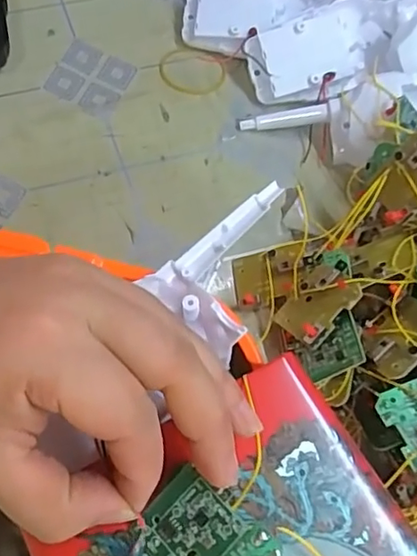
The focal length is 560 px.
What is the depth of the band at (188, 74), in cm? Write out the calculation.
Edge pixels: (158, 65), (227, 79)
Real size ≈ 5.2 cm
Size in pixels = √((227 − 158)² + (79 − 65)²) = 70 px
Depth = focal length × real size / size in pixels = 560 × 5.2 / 70 = 41.6 cm
